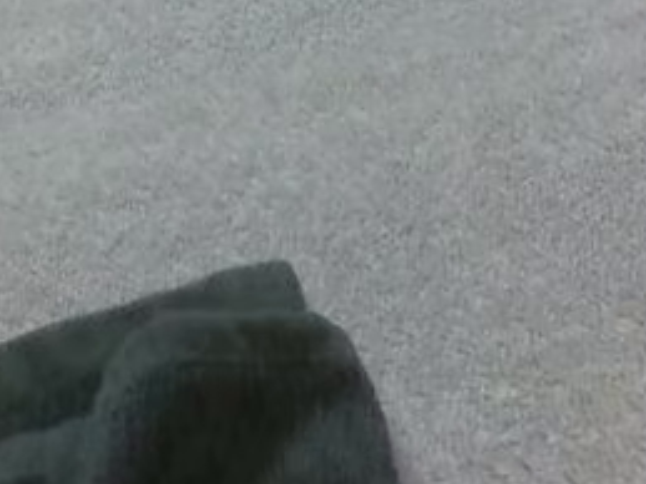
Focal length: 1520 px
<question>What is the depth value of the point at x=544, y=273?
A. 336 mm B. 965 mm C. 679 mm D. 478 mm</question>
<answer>A</answer>
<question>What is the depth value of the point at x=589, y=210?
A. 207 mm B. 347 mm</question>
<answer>B</answer>
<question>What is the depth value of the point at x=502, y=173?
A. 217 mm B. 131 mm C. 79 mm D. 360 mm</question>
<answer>D</answer>
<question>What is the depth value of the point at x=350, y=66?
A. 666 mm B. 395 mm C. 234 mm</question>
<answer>B</answer>
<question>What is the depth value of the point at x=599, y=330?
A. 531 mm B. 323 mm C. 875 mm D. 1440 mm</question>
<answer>B</answer>
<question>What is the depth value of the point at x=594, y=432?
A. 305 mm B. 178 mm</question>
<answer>A</answer>
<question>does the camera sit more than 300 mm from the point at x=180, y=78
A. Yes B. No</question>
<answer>A</answer>
